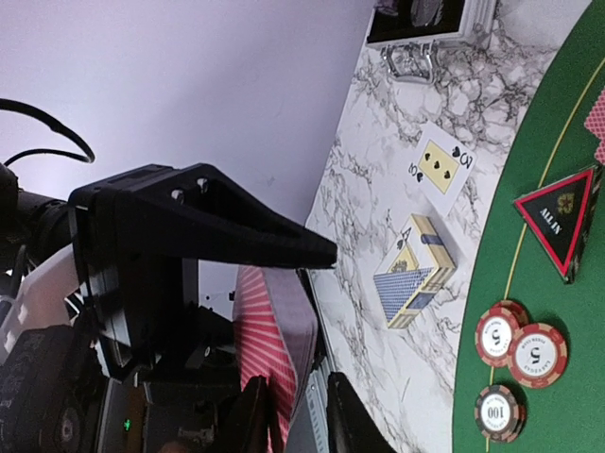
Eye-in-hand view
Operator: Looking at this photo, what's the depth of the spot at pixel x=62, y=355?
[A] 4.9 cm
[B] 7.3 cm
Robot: B
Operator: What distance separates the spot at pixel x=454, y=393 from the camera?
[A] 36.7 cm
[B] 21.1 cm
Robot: B
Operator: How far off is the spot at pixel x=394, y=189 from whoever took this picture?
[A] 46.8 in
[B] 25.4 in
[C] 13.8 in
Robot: C
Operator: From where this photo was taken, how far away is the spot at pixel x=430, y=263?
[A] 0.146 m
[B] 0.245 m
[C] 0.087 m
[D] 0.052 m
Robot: B
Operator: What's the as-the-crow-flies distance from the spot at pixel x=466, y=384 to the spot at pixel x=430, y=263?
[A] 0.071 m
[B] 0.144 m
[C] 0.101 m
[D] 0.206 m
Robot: C
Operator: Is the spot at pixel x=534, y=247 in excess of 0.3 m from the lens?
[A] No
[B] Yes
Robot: A
